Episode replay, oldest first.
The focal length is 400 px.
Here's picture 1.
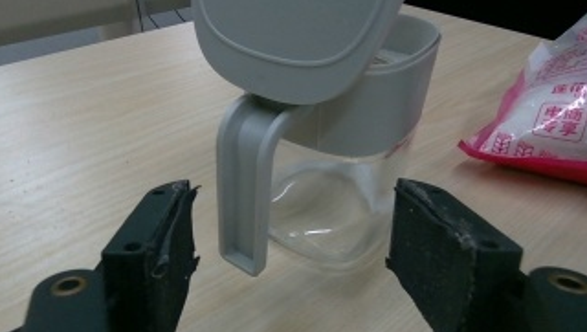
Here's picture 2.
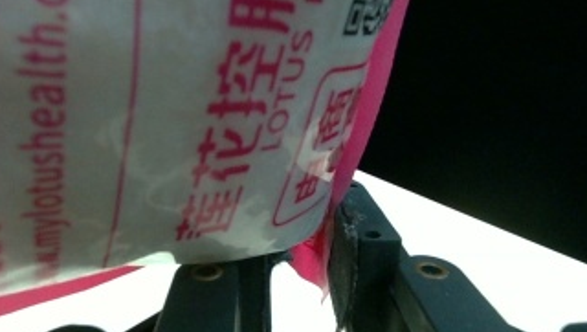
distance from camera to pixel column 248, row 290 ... 8 cm
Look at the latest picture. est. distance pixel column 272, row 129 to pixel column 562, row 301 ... 27 cm
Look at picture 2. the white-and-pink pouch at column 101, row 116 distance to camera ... 5 cm
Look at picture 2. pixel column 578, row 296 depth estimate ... 26 cm
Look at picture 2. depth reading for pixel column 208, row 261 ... 7 cm
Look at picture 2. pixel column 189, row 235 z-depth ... 7 cm
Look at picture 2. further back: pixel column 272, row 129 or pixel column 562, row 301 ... Pixel column 562, row 301
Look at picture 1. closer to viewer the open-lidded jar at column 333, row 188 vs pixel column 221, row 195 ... Pixel column 221, row 195
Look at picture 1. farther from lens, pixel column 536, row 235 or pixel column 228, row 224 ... Pixel column 536, row 235
